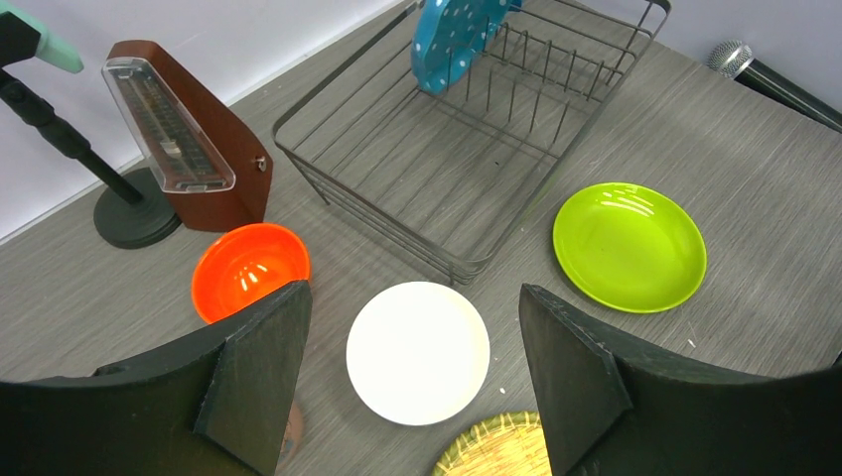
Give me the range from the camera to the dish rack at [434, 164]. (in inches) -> 20.6
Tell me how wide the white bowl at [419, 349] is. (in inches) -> 4.6
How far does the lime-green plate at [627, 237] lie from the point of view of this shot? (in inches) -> 18.0
